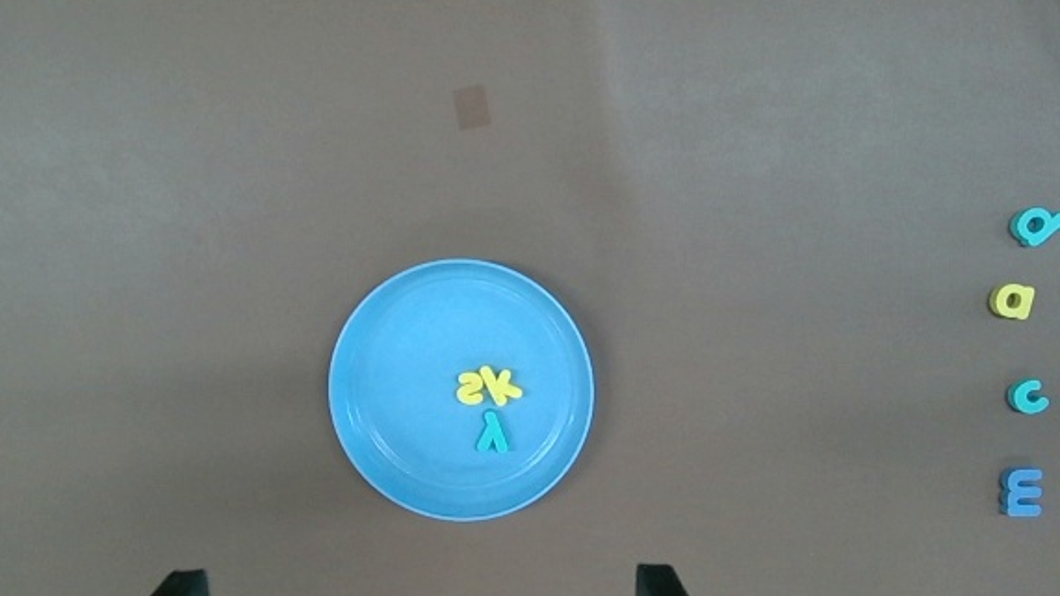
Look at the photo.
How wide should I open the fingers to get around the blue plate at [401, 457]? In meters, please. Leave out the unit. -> 0.199
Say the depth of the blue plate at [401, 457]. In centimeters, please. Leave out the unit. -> 56.1
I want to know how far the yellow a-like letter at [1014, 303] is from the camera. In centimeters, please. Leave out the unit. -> 52.0
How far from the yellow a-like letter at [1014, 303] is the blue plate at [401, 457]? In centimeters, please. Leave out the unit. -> 46.8
